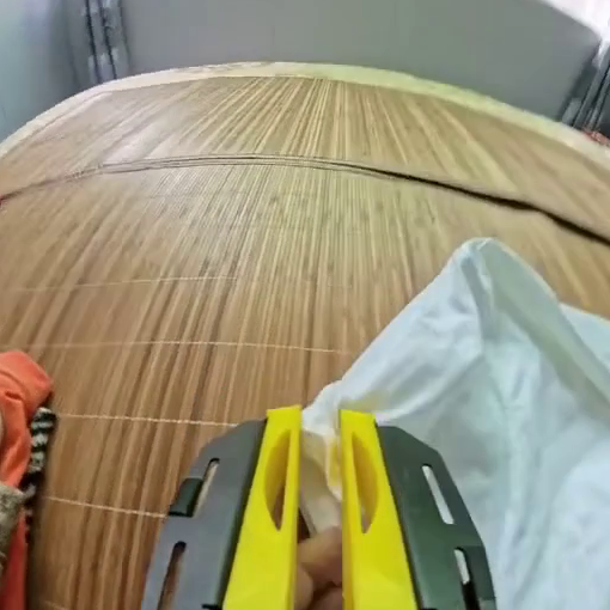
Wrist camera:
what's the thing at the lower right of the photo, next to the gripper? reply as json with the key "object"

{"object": "crumpled cloth"}

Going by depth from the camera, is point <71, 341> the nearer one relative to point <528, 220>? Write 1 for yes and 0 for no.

1

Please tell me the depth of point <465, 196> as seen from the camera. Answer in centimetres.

46.3

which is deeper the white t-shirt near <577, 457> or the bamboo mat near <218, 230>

bamboo mat

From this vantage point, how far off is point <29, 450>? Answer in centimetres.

17.2

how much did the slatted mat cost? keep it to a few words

can't tell from the photo

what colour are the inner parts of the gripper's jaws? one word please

yellow

